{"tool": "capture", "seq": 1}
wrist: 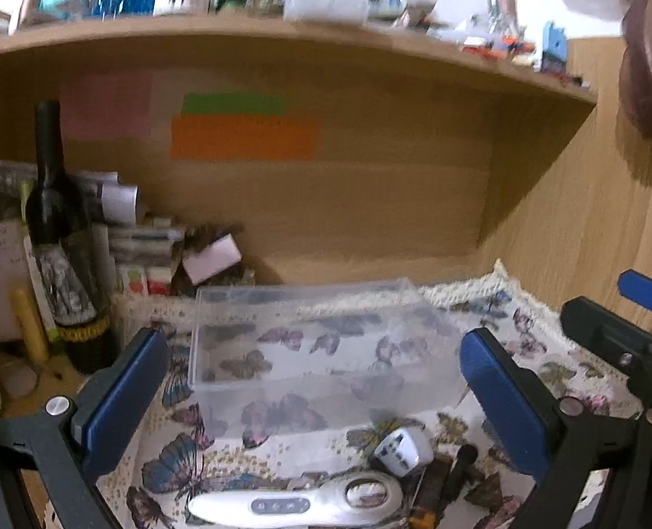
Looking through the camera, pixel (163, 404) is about 30 centimetres away.
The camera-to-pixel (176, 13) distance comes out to 20 centimetres.
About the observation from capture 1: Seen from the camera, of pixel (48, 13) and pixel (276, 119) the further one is pixel (276, 119).
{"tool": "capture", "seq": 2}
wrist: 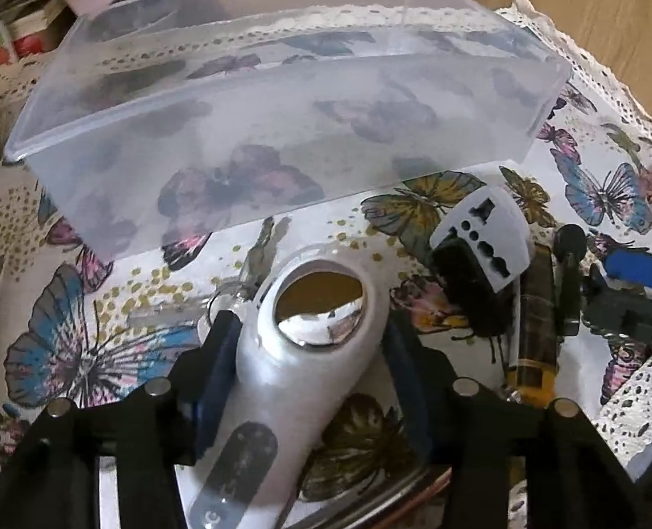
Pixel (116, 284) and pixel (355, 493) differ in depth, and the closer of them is pixel (355, 493).
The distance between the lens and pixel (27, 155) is 7 centimetres.
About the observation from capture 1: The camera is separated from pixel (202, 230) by 43 centimetres.
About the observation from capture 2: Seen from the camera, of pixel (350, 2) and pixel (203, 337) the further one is pixel (350, 2).
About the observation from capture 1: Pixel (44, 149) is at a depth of 23 centimetres.
